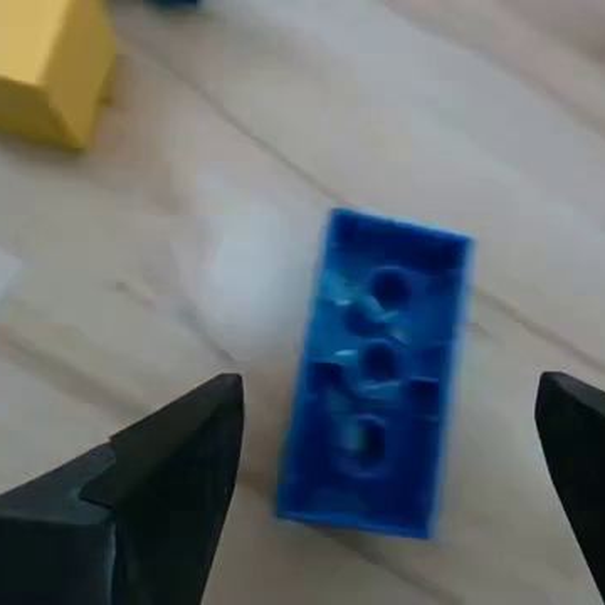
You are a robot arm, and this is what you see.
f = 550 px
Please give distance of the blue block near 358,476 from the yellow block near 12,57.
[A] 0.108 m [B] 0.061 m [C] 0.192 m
A

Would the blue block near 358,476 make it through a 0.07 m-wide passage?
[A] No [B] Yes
B

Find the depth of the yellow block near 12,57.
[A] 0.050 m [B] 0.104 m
B

